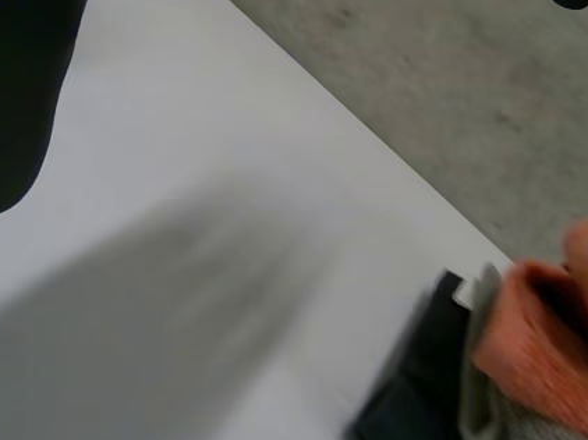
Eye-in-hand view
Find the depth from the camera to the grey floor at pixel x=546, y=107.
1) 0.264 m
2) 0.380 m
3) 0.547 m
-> 3
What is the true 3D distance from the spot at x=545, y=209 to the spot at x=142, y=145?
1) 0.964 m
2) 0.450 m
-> 2
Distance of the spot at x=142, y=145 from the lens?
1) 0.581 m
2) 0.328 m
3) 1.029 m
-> 2
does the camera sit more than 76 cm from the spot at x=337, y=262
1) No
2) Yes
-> 1
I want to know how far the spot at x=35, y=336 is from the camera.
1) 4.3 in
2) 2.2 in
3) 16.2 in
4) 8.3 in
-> 4
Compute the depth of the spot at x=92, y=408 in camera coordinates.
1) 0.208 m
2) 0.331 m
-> 1
